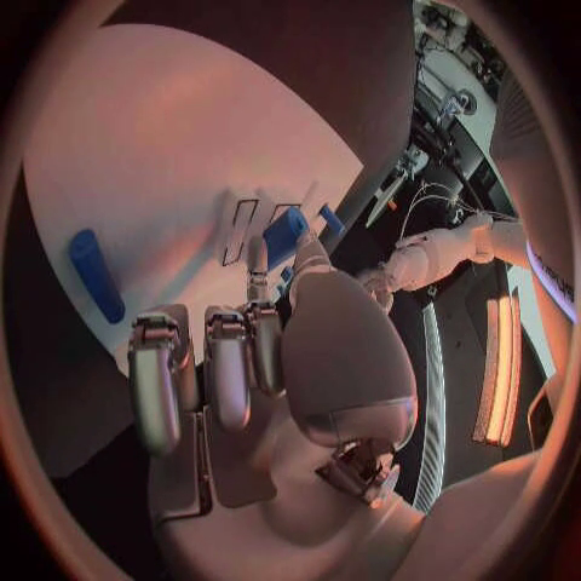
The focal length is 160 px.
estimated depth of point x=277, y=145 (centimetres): 10.5
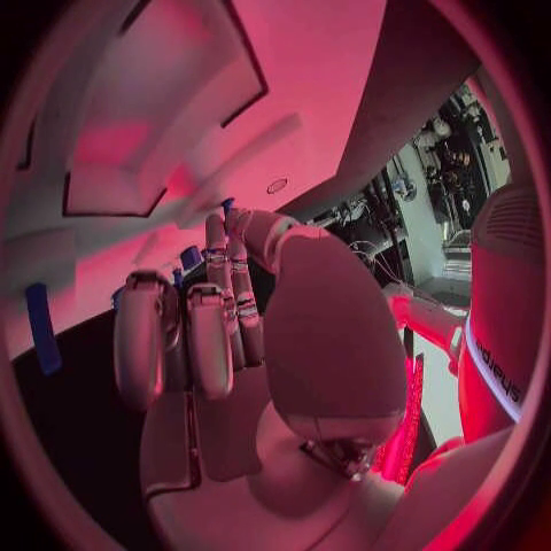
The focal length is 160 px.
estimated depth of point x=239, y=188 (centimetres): 11.3
